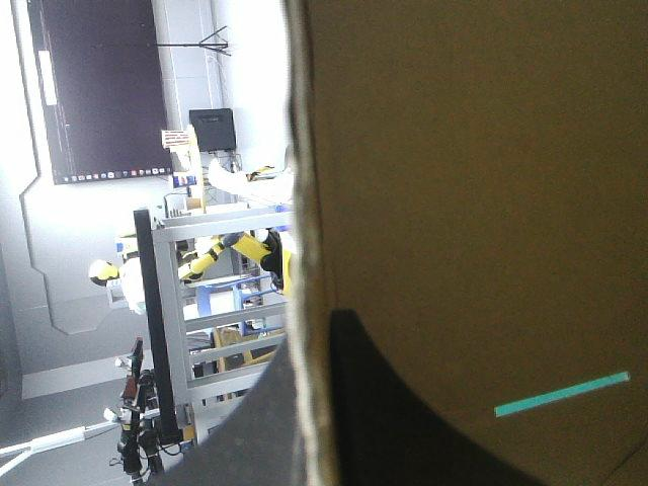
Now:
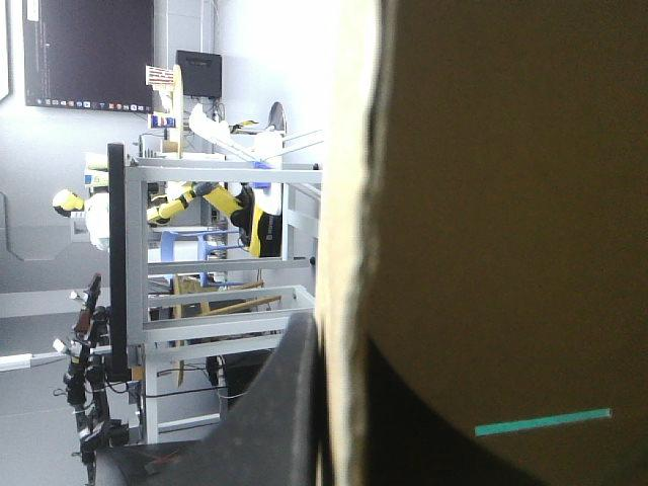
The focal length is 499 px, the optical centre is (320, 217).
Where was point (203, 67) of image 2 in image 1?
[215, 122]
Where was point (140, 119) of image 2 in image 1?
[162, 181]
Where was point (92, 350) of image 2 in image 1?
[142, 415]
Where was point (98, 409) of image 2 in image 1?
[154, 474]
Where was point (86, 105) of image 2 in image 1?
[110, 176]
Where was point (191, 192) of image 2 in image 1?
[220, 245]
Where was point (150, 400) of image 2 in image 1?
hidden
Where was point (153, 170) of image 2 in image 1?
[179, 229]
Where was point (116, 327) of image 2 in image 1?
[163, 388]
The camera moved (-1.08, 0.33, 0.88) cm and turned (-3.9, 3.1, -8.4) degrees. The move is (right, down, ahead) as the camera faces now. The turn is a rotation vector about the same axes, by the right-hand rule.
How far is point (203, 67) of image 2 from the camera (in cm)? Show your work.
Same point in image 1: (215, 122)
Lens distortion: small
Corrected for the turn = (215, 122) rotated by (3.9, -3.1, 8.4) degrees = (203, 68)
Shift in y = 68 − 67 = 1 px, too small to triangulate
Estimated depth ≈ 433.9 cm
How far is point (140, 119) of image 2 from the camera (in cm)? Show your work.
Same point in image 1: (162, 181)
Lens distortion: small
Corrected for the turn = (162, 181) rotated by (3.9, -3.1, 8.4) degrees = (140, 120)
Shift in y = 120 − 119 = 1 px, too small to triangulate
Estimated depth ≈ 403.7 cm
